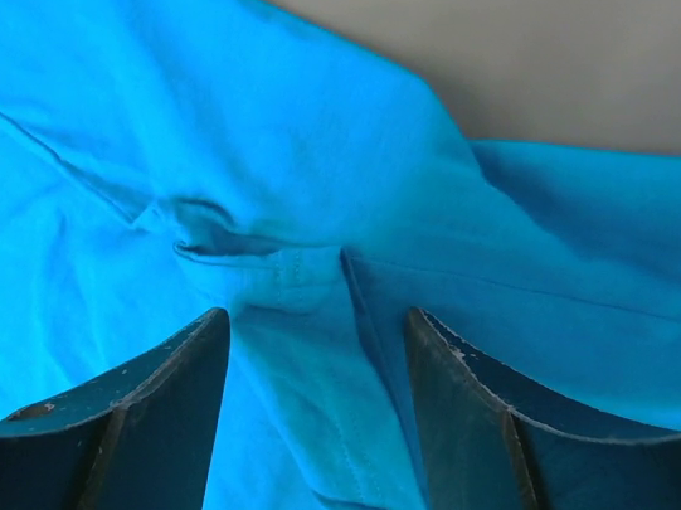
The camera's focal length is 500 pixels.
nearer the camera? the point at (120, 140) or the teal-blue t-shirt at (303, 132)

the teal-blue t-shirt at (303, 132)

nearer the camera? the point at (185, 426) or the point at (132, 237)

the point at (185, 426)

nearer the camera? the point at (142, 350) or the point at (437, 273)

the point at (437, 273)

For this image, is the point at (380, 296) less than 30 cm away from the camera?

yep

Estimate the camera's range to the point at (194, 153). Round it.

18 cm

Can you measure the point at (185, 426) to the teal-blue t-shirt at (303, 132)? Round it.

10 cm

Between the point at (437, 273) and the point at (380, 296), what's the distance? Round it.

2 cm

